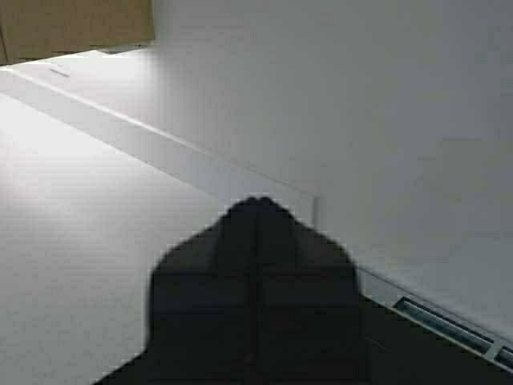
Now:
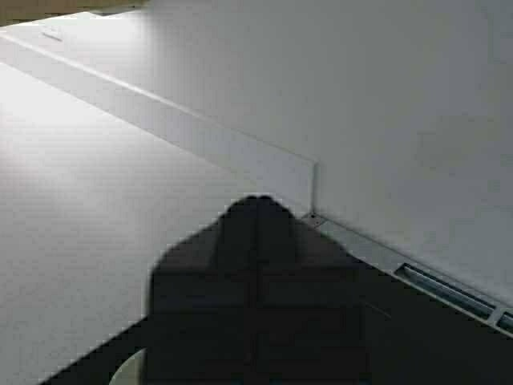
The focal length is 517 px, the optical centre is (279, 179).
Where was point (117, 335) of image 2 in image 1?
[118, 367]
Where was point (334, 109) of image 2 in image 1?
[330, 144]
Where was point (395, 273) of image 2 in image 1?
[394, 306]
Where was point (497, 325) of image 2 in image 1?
[495, 359]
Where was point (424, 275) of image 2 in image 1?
[419, 307]
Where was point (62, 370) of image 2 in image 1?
out of view
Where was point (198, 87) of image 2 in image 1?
[197, 121]
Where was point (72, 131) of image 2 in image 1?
[73, 163]
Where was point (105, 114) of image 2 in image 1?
[105, 146]
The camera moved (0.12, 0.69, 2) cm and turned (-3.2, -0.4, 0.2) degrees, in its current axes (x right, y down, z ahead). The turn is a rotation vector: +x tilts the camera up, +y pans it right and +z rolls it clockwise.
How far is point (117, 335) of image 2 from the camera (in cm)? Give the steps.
Same point in image 1: (118, 367)
Lens distortion: small
Corrected for the turn = (118, 367) rotated by (3.2, 0.4, -0.2) degrees = (125, 335)
Parallax in x = 125 - 117 = 8 px, too small to triangulate
Depth ~ 66.8 cm
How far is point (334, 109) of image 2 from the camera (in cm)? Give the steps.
Same point in image 1: (330, 144)
Lens distortion: small
Corrected for the turn = (330, 144) rotated by (3.2, 0.4, -0.2) degrees = (334, 115)
Parallax in y = 115 - 109 = 6 px, too small to triangulate
Depth ~ 82.2 cm
